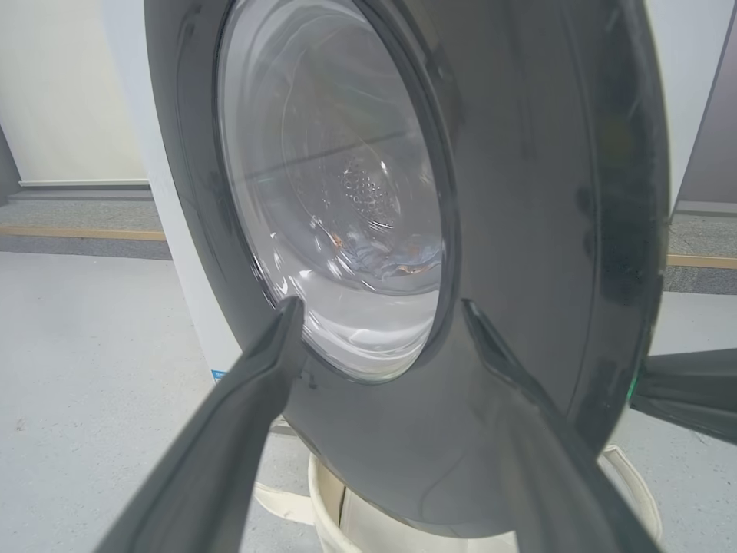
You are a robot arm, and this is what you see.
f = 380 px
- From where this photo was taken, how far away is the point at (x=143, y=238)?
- The camera is 1.4 m from the point at (x=143, y=238).
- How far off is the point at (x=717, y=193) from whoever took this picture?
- Close to 1.2 m.
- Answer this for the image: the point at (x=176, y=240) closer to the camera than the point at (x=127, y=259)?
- yes
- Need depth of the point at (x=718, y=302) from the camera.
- The point at (x=718, y=302) sits about 1.0 m away.
